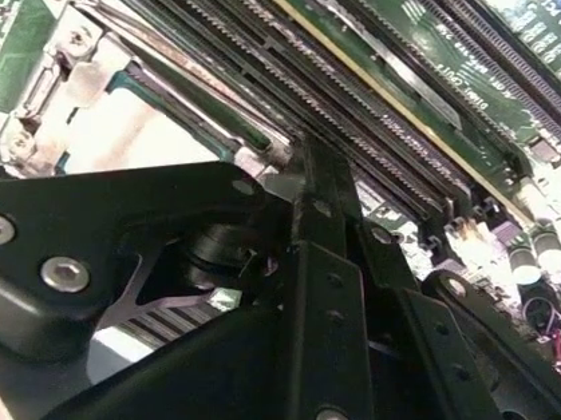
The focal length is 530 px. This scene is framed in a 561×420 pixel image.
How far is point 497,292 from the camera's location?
7.25 inches

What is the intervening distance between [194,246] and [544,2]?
10.1 cm

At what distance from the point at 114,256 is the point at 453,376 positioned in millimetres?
55

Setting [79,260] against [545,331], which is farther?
[545,331]

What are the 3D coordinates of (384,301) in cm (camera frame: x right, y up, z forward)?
(2.0, -1.8, 10.3)

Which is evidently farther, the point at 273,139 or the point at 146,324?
the point at 146,324

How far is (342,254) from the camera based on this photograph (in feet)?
0.36

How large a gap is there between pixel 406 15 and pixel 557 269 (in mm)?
100

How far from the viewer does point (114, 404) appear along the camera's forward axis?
61mm

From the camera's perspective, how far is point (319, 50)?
0.14 m

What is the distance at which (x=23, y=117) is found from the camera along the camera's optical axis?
0.550 feet

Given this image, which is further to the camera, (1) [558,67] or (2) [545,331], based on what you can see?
(2) [545,331]

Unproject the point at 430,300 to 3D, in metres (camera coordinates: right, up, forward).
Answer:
(0.028, -0.017, 0.100)

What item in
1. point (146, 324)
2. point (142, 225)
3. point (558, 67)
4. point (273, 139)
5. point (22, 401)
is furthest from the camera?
point (146, 324)

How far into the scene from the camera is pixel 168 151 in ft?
0.54

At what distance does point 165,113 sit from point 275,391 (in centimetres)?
10.6

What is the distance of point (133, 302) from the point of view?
9.7 centimetres

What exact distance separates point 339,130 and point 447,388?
0.09 meters

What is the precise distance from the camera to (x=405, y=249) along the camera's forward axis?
0.590ft

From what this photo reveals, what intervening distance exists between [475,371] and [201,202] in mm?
57

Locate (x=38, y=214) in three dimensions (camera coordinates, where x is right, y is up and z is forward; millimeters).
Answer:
(-36, -1, 78)

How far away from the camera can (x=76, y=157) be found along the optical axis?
0.17 metres

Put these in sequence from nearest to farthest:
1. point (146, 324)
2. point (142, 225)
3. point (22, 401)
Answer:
1. point (22, 401)
2. point (142, 225)
3. point (146, 324)
